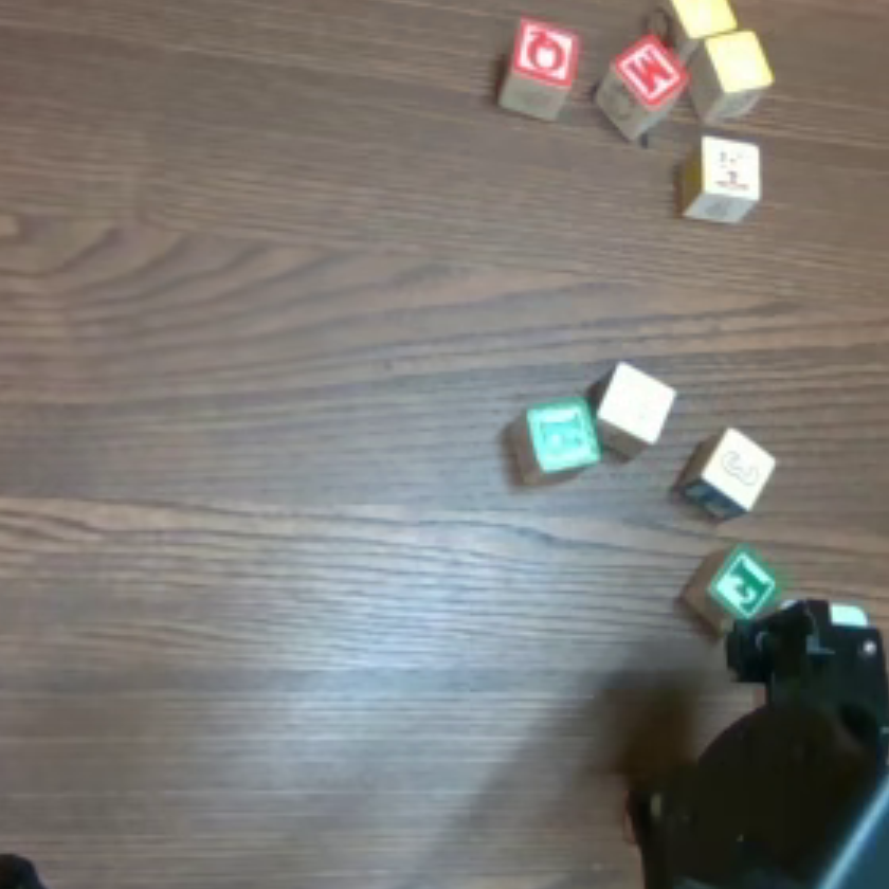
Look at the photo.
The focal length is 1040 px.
1. To grasp the whitish block at 722,173, what opening width is needed (centimeters)? Leave out the unit.
3.9
